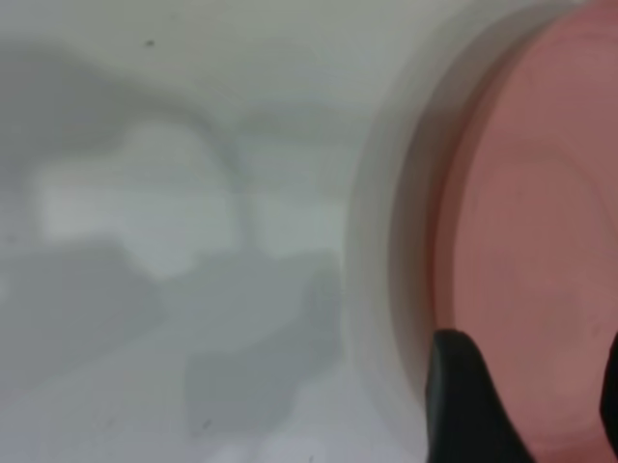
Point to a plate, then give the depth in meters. <540, 213>, 0.23m
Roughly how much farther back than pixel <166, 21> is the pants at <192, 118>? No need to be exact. The camera can't see the pants from here.
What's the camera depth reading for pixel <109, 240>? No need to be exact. Pixel <109, 240> sits about 0.15m away.
